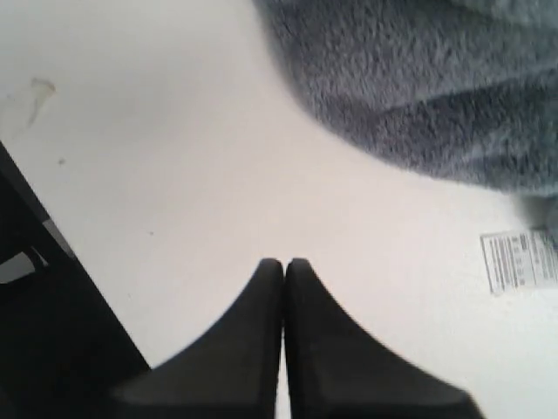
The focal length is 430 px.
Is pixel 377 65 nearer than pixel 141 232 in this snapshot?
Yes

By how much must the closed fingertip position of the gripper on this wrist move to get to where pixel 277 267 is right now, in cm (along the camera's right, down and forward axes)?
(-0.2, -1.4, -1.0)

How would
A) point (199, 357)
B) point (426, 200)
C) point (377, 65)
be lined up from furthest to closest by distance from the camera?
point (426, 200), point (377, 65), point (199, 357)

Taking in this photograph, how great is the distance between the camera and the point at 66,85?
0.22 meters

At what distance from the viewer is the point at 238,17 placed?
0.21 meters

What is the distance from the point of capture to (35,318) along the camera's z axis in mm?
237

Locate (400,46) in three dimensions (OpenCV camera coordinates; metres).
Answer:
(0.049, -0.058, 0.173)

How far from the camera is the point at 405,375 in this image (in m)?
0.06

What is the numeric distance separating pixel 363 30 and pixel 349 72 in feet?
0.06

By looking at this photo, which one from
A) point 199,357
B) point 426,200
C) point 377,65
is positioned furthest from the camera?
point 426,200

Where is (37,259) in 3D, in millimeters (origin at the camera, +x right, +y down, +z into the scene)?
(-130, 36, 234)

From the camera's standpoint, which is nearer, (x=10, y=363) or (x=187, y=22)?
(x=187, y=22)

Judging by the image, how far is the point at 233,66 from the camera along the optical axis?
211 mm

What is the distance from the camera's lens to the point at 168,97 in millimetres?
217

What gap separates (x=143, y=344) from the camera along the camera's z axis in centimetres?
23.0

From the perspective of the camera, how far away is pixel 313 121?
207mm

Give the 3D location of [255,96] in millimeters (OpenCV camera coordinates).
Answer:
(-12, -47, 211)

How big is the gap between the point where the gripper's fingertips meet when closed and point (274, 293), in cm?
2.8

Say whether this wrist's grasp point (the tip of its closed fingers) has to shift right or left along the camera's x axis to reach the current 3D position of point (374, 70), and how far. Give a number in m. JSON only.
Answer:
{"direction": "right", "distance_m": 0.037}

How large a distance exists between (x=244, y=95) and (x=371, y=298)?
11.7 cm

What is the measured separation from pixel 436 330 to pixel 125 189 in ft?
0.56

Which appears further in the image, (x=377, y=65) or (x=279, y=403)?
(x=279, y=403)

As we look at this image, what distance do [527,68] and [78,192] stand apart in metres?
0.21

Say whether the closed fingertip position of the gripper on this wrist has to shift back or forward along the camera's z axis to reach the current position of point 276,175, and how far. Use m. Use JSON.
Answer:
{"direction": "forward", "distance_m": 0.092}

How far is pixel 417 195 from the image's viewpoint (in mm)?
204

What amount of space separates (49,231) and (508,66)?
9.04 inches

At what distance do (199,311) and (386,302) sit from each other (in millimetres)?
95
